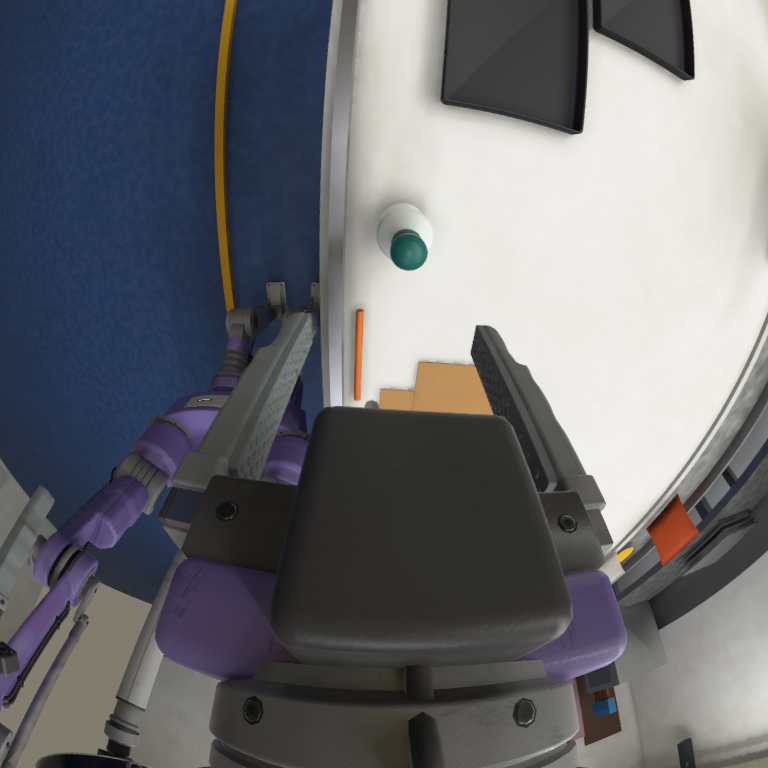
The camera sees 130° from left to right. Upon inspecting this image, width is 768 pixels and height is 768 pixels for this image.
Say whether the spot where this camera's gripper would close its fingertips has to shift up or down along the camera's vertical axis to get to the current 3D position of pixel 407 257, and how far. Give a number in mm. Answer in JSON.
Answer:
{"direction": "up", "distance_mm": 85}

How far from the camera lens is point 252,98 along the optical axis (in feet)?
3.017

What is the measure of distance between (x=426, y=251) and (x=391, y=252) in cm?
3.1

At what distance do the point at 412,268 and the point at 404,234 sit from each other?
0.032 meters

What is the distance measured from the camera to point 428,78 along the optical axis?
0.315 meters

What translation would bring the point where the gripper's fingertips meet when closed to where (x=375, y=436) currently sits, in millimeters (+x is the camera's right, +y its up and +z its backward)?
(-6, -33, 121)

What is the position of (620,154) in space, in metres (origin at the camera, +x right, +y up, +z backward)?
(0.361, 0.351, -0.343)

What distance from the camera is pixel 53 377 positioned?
66.77 inches

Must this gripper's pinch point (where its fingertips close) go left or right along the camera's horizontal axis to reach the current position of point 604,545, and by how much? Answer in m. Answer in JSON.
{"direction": "right", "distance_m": 0.049}

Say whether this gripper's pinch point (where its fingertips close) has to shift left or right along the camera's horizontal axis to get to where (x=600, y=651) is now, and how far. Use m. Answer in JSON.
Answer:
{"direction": "right", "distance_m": 0.031}

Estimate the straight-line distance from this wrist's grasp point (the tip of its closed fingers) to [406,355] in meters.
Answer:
0.395

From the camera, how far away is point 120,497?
0.493m

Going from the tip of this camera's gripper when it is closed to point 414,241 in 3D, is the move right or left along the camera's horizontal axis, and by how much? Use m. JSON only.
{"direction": "right", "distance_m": 0.022}

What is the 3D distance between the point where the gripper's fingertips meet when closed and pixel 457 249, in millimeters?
351

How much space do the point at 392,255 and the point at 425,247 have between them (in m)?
0.030

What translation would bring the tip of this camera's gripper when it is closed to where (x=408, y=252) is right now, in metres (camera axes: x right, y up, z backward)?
(0.017, 0.089, -0.112)

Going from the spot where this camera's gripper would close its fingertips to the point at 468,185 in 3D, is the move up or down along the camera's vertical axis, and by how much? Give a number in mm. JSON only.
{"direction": "up", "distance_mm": 248}

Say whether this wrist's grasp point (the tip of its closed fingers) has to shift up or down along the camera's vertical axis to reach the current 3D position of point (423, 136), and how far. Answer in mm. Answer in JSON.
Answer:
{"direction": "up", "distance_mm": 303}

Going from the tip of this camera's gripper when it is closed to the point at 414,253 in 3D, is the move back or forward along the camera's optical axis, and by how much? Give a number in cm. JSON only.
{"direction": "forward", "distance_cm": 11.3}

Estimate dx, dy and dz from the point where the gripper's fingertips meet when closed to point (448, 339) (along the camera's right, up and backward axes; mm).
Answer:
(100, 47, -374)
